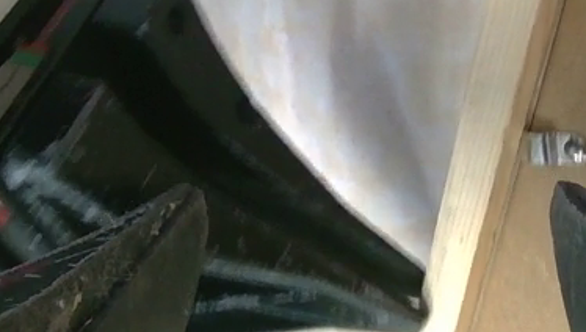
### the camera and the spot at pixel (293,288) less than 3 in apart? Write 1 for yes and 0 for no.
0

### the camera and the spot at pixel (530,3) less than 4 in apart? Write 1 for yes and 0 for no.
0

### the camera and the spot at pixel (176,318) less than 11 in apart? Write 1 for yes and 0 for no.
1

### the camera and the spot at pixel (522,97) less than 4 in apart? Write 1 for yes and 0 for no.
0

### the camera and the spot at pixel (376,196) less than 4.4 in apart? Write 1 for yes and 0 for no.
0

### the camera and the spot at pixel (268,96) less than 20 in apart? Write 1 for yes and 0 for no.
1

